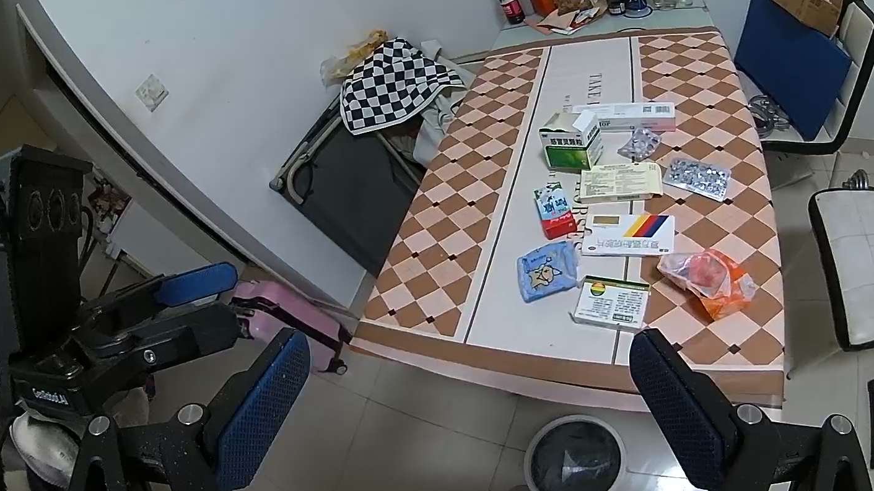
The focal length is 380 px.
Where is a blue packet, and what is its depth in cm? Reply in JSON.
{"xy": [546, 272], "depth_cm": 53.0}
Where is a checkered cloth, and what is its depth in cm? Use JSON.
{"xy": [395, 82], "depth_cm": 133.0}
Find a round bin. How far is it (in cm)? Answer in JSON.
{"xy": [573, 459], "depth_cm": 90.6}
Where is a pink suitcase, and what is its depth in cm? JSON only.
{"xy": [267, 308], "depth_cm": 116.9}
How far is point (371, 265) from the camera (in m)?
1.517
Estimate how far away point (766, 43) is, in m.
0.795
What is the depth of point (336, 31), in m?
1.331
